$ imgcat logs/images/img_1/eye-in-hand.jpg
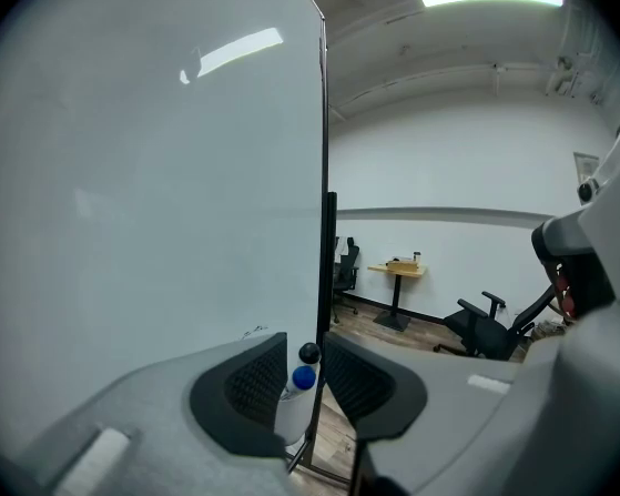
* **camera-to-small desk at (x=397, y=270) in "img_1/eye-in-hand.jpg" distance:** 1.80 m
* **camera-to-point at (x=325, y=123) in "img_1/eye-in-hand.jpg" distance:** 0.28 m
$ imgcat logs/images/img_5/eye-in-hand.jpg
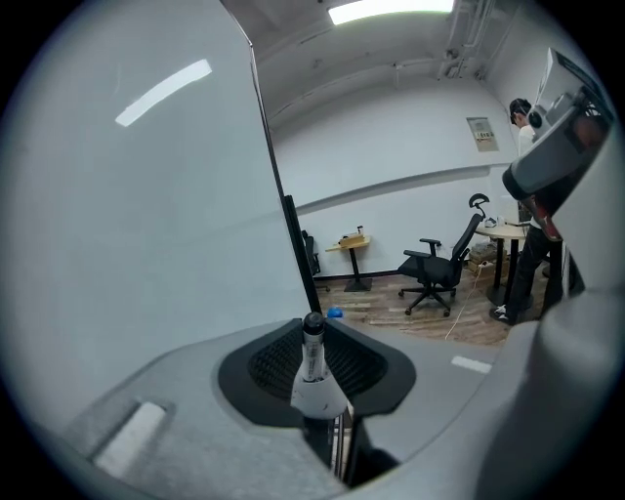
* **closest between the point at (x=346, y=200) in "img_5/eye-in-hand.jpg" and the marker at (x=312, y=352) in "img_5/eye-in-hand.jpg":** the marker at (x=312, y=352) in "img_5/eye-in-hand.jpg"
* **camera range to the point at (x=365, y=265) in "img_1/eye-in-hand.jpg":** 2.61 m
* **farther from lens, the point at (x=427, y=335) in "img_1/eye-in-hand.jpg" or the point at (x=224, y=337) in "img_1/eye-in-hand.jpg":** the point at (x=427, y=335) in "img_1/eye-in-hand.jpg"
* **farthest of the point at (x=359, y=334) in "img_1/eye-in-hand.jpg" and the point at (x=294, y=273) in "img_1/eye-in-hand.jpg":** the point at (x=359, y=334) in "img_1/eye-in-hand.jpg"
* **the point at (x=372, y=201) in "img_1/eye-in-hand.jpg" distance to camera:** 2.41 m
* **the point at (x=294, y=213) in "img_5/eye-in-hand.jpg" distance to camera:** 0.32 m
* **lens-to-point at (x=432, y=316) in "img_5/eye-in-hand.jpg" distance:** 1.18 m
